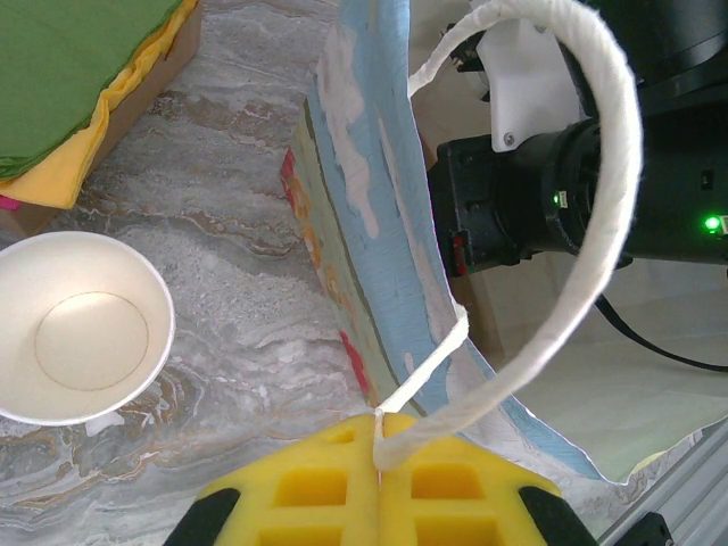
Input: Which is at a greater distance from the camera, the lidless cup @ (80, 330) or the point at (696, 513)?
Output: The point at (696, 513) is further away.
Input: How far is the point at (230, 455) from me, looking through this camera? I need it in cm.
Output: Depth: 31.5 cm.
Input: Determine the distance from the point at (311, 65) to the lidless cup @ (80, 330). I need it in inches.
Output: That's roughly 11.8 in.
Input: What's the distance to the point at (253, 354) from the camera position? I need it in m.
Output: About 0.338 m from the camera.
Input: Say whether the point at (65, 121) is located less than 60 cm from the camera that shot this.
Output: yes
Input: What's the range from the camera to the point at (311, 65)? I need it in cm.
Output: Depth: 42.0 cm.
